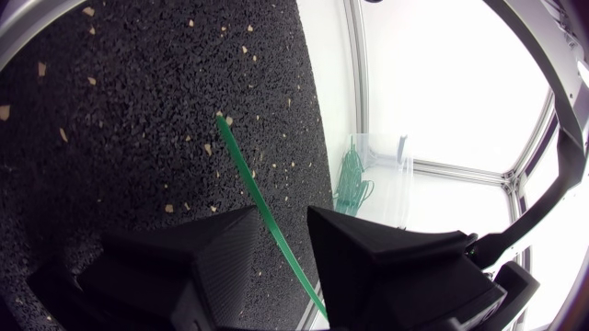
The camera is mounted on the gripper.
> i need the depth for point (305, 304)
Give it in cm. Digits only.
39.7
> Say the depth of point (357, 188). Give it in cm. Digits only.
44.0
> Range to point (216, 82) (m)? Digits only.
0.107
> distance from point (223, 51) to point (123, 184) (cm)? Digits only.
8.7
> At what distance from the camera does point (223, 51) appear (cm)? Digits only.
10.6
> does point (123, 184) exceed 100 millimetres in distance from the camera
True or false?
False.
